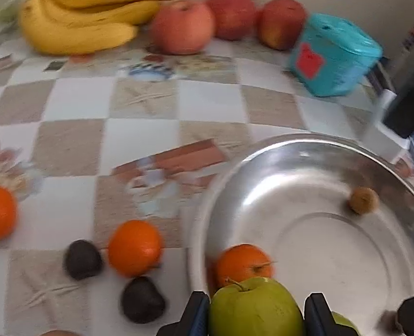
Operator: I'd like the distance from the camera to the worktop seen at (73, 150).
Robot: Roughly 23.8 centimetres from the viewpoint.
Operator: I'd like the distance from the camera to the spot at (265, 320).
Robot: Roughly 9.2 centimetres from the viewpoint.
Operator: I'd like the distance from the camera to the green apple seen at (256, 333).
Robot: Roughly 9.0 centimetres from the viewpoint.
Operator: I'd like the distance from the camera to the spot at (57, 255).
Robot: Roughly 18.5 centimetres from the viewpoint.
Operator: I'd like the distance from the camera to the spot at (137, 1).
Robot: Roughly 34.3 centimetres from the viewpoint.
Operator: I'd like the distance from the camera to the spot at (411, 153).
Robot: Roughly 32.4 centimetres from the viewpoint.
